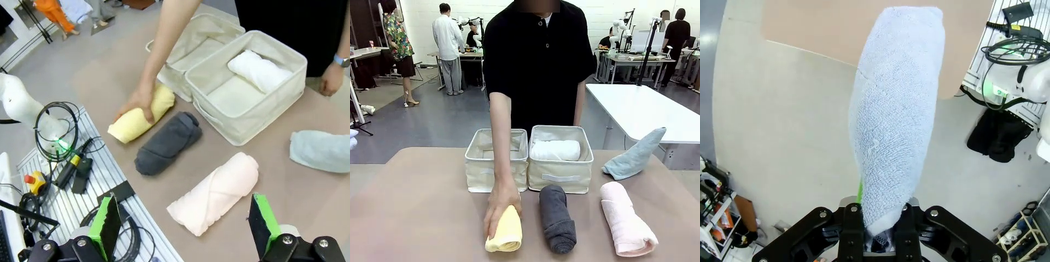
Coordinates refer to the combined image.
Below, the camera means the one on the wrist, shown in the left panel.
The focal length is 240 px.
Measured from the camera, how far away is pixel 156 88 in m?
0.756

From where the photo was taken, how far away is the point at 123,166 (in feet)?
2.351

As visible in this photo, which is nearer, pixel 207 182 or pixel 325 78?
pixel 207 182

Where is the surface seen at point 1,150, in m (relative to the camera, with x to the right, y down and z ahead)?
(-2.156, 0.245, 2.469)

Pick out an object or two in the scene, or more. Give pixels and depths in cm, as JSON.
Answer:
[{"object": "emergency-stop box", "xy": [33, 181], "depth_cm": 89.7}]

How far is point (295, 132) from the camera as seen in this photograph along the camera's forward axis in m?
0.575

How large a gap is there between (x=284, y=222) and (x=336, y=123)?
0.317m

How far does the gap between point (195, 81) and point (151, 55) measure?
5.94 inches

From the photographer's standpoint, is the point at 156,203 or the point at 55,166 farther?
the point at 55,166

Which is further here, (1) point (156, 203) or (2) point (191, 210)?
(1) point (156, 203)

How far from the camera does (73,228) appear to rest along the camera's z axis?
812 mm

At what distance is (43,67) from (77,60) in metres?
0.740

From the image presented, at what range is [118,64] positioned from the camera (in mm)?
1001

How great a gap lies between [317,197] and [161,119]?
509mm

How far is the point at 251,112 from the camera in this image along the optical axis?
54.1 centimetres

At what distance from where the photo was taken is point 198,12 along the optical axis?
8.521ft

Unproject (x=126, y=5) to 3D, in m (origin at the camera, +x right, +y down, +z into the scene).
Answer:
(-0.743, -1.891, 3.271)

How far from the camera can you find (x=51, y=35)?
3.719m
